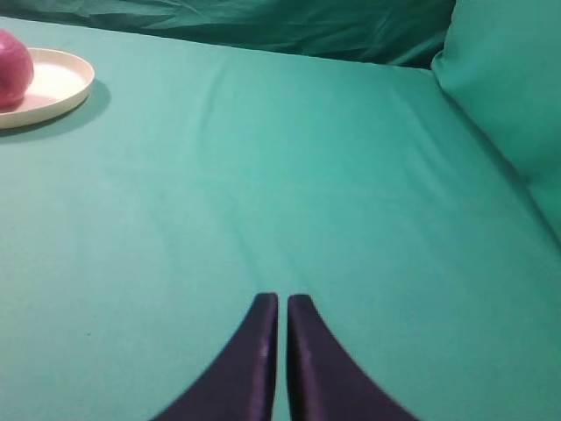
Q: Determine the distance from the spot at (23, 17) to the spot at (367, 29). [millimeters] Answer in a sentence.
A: Between the spot at (23, 17) and the spot at (367, 29), the distance is 562 millimeters.
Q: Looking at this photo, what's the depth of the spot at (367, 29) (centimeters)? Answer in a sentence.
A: Looking through the camera, the spot at (367, 29) is about 68.4 centimeters away.
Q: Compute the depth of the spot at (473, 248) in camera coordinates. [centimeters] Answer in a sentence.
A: From the lens, the spot at (473, 248) is about 35.1 centimeters away.
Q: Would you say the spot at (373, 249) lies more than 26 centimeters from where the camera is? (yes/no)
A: yes
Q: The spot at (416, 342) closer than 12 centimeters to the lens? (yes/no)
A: no
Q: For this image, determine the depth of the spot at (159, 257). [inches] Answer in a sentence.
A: The range from the camera to the spot at (159, 257) is 12.4 inches.
